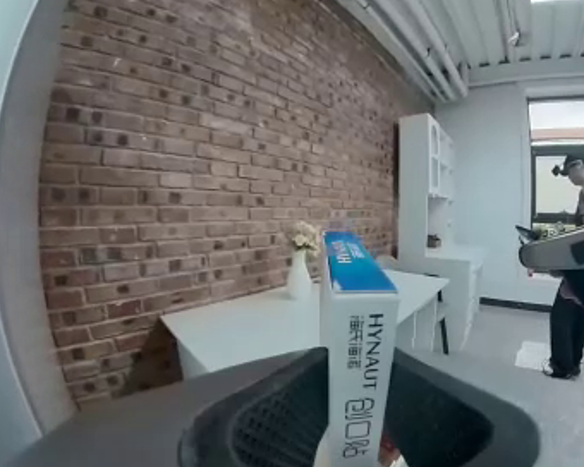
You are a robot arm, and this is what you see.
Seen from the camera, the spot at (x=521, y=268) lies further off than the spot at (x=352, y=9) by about 0.70 m.
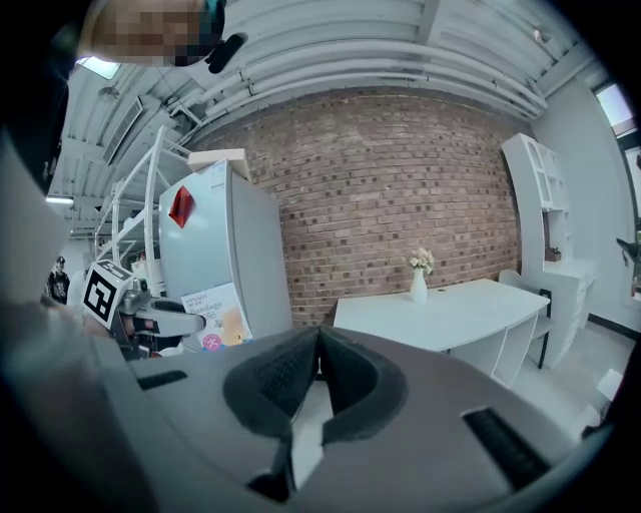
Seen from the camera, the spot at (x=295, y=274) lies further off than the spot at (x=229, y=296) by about 0.88 m.
